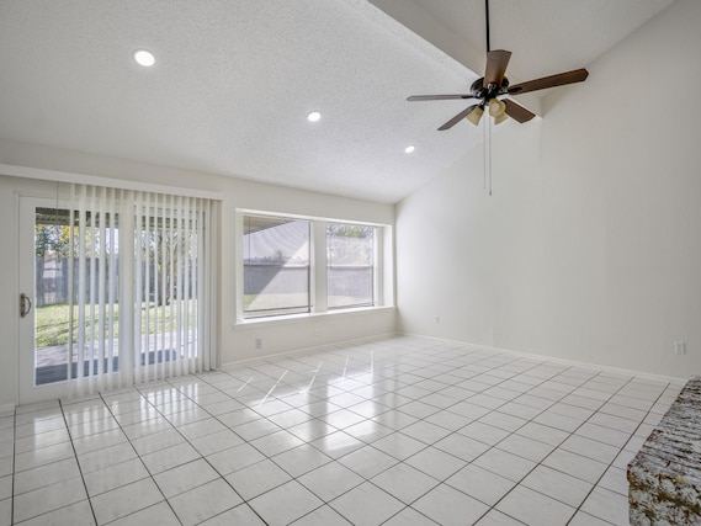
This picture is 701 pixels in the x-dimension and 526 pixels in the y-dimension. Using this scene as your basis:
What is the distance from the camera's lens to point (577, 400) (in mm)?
3507

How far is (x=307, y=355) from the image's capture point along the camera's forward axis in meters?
5.49

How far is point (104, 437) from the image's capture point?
2.87m

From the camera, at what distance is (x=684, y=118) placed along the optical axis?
384 centimetres

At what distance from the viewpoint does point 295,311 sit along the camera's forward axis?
585 cm

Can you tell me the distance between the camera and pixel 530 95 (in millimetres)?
4663

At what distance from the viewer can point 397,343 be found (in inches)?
248

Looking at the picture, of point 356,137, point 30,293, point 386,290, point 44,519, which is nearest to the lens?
point 44,519

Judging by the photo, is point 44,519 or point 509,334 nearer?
point 44,519

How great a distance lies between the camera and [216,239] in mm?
4780

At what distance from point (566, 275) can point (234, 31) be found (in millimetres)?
4594

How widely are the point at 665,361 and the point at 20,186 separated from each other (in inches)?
270

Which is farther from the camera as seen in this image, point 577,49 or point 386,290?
point 386,290

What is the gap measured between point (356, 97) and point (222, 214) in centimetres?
227

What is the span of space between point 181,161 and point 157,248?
3.46 feet

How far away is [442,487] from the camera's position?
7.07ft

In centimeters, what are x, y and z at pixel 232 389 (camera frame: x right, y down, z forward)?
(-126, 136, 394)

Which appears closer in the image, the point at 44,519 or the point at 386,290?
the point at 44,519

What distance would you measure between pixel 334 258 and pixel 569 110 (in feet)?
13.2

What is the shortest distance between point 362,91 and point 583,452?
3.66 meters

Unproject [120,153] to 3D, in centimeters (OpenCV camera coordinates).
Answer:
(-248, -118, 398)

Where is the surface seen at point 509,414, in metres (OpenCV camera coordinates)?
(1.40, 1.33, 3.20)

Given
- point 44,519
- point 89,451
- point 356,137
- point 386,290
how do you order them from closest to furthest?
1. point 44,519
2. point 89,451
3. point 356,137
4. point 386,290
